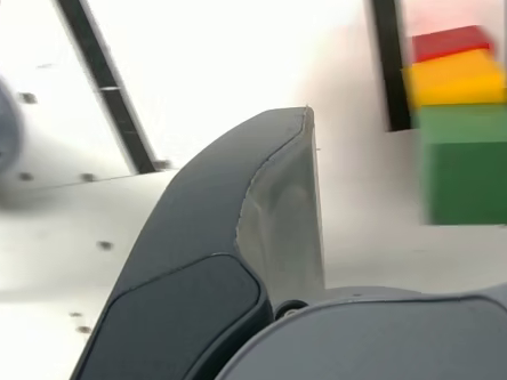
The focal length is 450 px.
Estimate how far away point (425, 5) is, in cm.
26.0
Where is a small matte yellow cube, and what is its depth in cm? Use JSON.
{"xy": [467, 78], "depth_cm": 20.4}
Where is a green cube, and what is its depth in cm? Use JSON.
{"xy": [475, 150], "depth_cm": 17.3}
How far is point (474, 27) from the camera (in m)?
0.26
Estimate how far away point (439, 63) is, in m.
0.23
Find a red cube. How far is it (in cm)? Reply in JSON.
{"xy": [452, 41], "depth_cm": 24.7}
